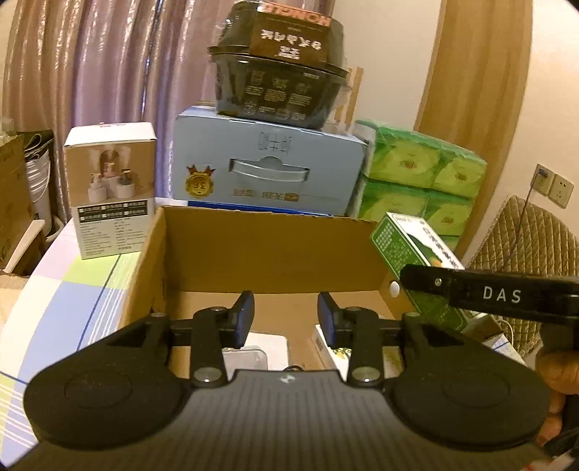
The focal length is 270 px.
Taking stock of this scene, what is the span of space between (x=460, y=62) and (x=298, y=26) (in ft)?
1.76

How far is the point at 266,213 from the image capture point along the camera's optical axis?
0.30m

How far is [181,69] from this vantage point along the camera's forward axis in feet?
3.37

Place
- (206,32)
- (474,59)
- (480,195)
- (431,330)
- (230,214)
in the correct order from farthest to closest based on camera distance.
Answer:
(206,32), (480,195), (474,59), (230,214), (431,330)

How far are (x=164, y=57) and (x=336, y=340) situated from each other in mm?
1365

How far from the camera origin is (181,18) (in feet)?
2.93

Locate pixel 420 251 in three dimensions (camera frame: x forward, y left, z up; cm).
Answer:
(18.5, -10.0, -1.6)

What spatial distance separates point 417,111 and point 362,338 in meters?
0.68

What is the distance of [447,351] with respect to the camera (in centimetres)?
6.1

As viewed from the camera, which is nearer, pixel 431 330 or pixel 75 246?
pixel 431 330

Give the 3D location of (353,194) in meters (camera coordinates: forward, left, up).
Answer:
(0.424, -0.105, 0.060)

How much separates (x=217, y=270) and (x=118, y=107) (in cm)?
120.1

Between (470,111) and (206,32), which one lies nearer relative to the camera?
(470,111)

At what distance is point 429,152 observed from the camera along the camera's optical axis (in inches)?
15.22

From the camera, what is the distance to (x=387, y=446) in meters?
0.04

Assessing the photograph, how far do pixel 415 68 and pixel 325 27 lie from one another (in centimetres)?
43.2

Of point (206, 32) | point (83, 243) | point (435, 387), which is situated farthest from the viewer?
point (206, 32)

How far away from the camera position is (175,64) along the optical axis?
1009mm

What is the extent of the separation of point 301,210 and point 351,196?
0.08 meters

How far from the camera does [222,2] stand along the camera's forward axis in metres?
0.93

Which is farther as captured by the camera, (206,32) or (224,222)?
(206,32)

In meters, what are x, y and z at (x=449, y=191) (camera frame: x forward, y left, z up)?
(0.427, -0.297, 0.072)

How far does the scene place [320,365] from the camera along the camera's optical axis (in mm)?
289
